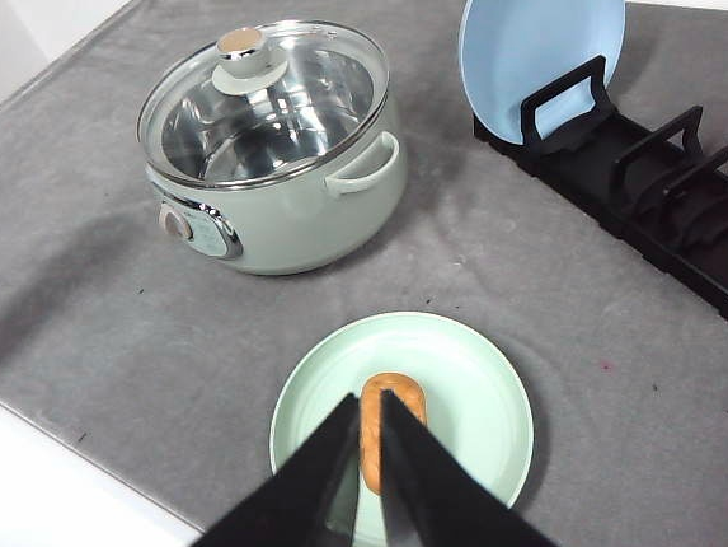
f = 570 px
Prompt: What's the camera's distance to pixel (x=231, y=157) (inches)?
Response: Around 23.4 inches

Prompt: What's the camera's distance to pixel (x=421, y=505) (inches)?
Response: Around 2.8 inches

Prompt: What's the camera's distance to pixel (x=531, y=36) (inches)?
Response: Around 23.1 inches

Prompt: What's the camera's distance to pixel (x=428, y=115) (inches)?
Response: Around 27.6 inches

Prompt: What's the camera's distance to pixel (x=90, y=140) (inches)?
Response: Around 31.2 inches

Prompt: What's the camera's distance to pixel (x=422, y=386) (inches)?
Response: Around 18.7 inches

